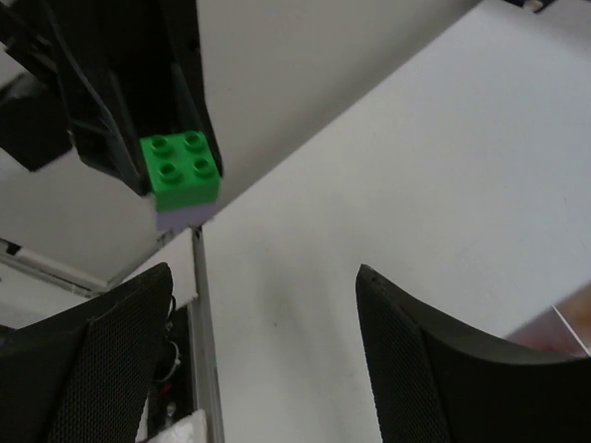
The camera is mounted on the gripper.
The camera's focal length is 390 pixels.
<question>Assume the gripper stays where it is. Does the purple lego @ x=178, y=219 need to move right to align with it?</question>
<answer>Yep</answer>
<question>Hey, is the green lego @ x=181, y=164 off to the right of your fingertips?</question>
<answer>Nope</answer>
